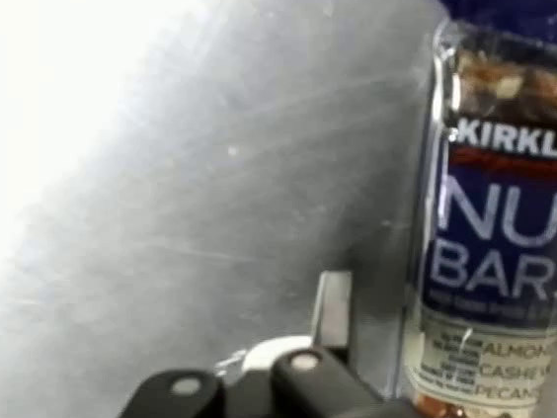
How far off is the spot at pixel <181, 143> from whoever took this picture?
Around 16.0 centimetres
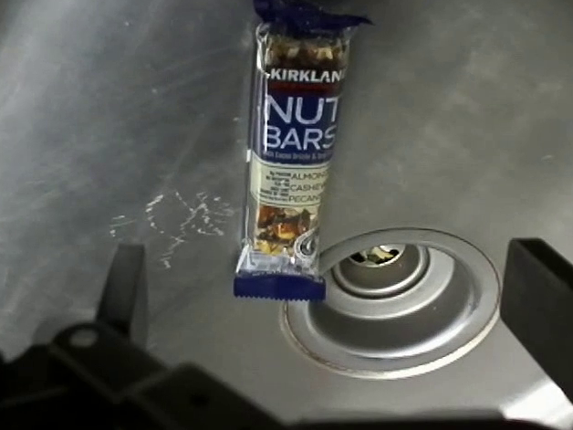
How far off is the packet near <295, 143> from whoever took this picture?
Around 27.2 centimetres
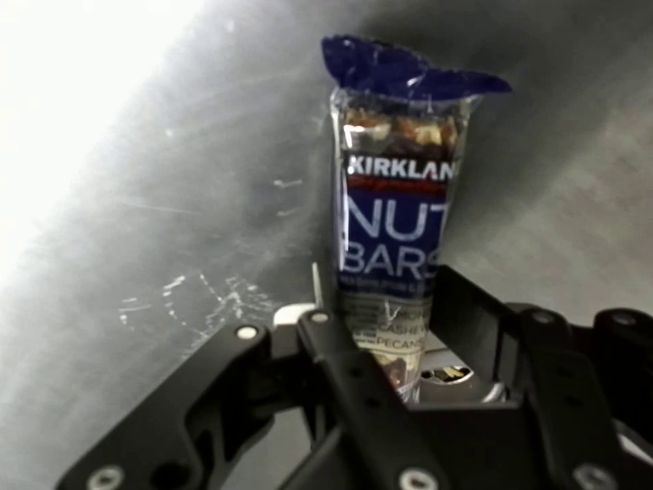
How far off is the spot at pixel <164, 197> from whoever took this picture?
Around 16.3 centimetres
